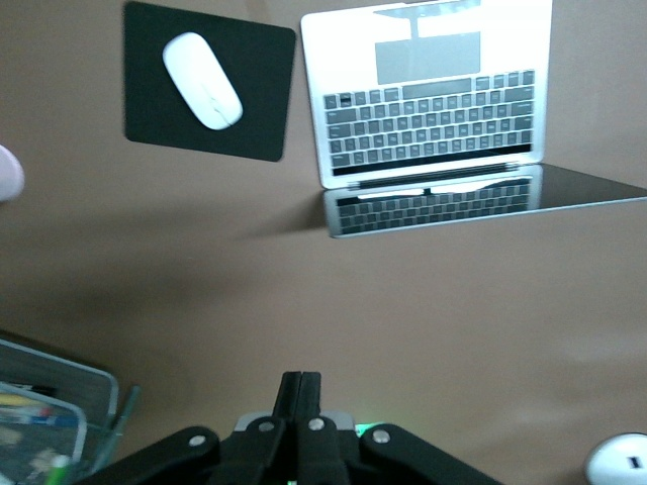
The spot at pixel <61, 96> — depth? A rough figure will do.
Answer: 48 cm
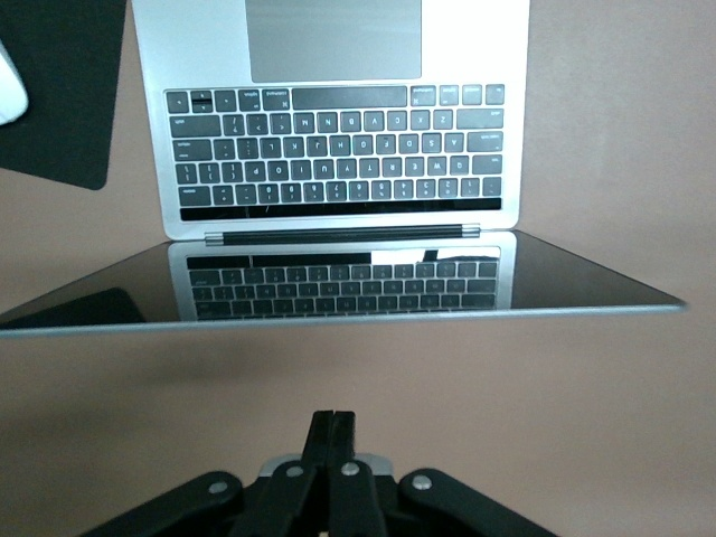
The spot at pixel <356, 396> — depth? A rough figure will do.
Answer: 41 cm
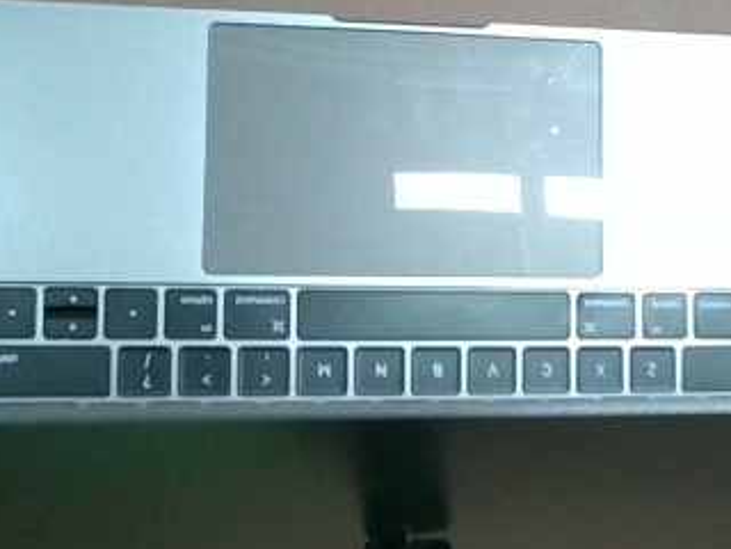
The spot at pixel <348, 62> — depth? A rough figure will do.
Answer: 30 cm
